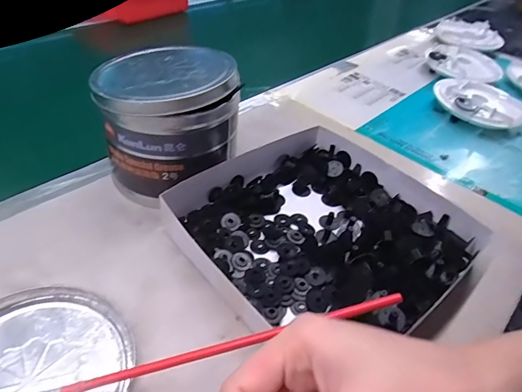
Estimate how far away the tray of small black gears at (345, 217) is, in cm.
34.3
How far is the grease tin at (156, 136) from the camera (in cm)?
36.9
